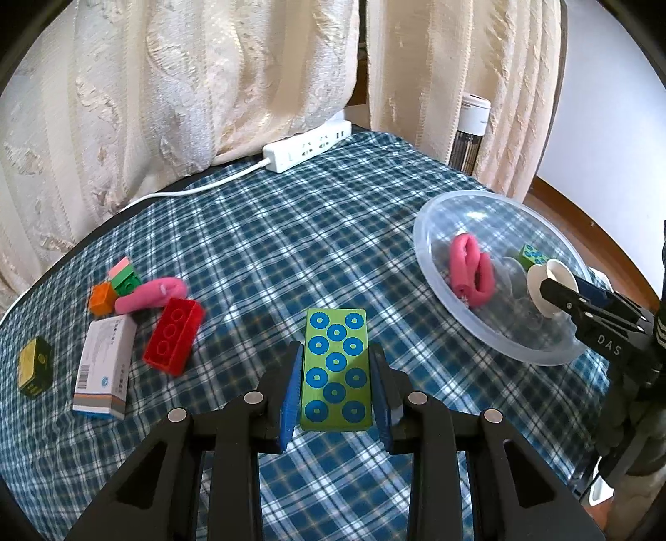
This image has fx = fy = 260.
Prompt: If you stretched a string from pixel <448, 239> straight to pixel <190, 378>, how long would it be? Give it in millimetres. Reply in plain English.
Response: The actual distance between pixel <448, 239> and pixel <190, 378> is close to 287 millimetres.

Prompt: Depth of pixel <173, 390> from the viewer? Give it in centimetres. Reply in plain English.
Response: Pixel <173, 390> has a depth from the camera of 16.2 centimetres.

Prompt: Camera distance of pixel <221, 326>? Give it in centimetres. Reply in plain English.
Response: The camera is separated from pixel <221, 326> by 20.1 centimetres.

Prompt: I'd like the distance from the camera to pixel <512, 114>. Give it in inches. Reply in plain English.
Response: The camera is separated from pixel <512, 114> by 27.4 inches.

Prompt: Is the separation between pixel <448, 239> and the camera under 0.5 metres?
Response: Yes

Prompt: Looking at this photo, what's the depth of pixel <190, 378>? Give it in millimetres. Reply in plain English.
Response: Looking through the camera, pixel <190, 378> is about 171 millimetres away.

